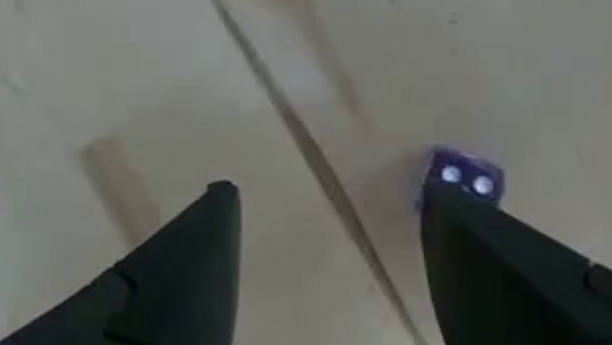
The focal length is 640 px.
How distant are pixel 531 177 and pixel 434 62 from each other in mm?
29

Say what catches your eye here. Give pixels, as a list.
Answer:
- tiny purple die (462, 177)

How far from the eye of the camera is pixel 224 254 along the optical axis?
89 mm

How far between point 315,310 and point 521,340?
0.07 metres

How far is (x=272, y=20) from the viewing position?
0.13 m

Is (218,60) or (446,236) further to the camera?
(218,60)

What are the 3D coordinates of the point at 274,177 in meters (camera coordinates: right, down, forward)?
(-0.007, 0.001, 0.134)

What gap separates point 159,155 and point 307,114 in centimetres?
3.3

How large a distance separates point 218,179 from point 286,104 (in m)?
0.02

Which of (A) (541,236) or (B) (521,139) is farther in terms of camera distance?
(B) (521,139)

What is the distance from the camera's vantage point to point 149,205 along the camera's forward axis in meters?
0.14

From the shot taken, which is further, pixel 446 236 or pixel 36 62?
pixel 36 62

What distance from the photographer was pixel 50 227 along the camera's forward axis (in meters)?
0.14

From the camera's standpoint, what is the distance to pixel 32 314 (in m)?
0.15

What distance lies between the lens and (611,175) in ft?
0.41

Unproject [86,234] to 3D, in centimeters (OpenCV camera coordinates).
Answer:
(-4.8, 1.3, 14.1)

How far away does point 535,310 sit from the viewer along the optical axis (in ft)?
0.23

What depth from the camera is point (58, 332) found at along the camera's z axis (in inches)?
2.43
